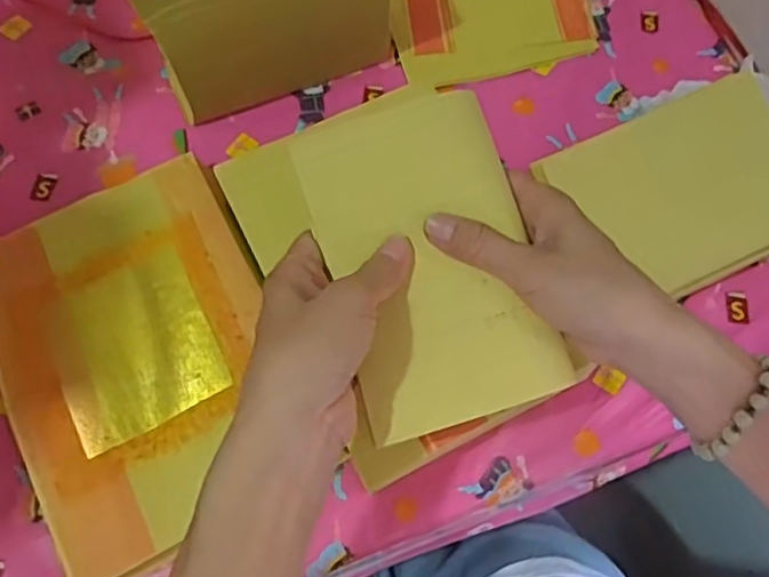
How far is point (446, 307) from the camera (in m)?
0.346
